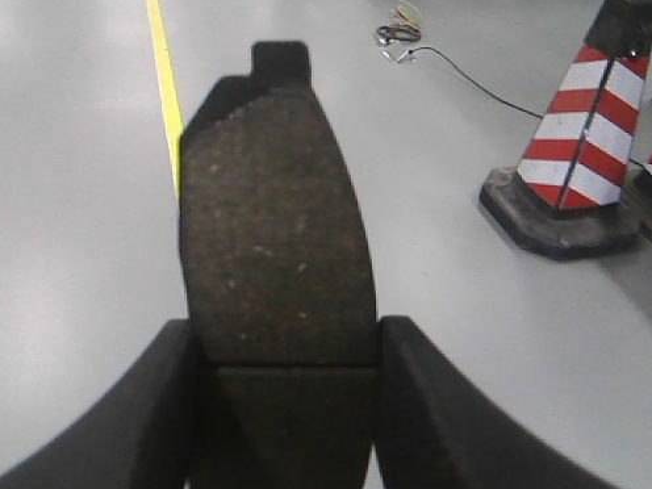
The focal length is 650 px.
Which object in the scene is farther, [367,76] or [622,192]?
[367,76]

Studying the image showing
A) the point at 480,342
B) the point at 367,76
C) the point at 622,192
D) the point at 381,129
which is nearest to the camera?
the point at 480,342

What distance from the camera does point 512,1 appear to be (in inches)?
130.00

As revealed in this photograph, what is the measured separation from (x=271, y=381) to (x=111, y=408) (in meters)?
0.04

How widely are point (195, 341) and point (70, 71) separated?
2492 mm

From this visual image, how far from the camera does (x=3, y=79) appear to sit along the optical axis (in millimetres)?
2252

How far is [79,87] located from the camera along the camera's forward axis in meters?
2.25

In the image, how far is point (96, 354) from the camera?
1349 millimetres

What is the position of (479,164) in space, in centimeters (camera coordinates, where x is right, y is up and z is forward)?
(48.3, 25.2, 206.6)

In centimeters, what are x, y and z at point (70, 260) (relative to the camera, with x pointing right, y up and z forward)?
(-62.4, -4.1, 155.6)

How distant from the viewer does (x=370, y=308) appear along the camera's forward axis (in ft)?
0.40

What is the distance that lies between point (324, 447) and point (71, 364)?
52.04 inches

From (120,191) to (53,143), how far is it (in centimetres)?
34.6

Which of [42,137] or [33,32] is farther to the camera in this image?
[33,32]

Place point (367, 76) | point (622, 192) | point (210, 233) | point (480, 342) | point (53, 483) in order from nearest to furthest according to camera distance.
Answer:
point (53, 483) → point (210, 233) → point (480, 342) → point (622, 192) → point (367, 76)

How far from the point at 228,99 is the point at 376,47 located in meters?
2.74

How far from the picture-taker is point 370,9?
3.08 meters

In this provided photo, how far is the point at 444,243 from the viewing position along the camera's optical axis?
1.74 m

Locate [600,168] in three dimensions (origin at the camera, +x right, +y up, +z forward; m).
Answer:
(0.696, 0.194, 1.689)

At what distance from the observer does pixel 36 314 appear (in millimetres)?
1419

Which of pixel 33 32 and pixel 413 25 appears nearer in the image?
pixel 33 32

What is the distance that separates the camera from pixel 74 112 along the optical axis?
83.08 inches

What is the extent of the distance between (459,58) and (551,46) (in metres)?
0.48
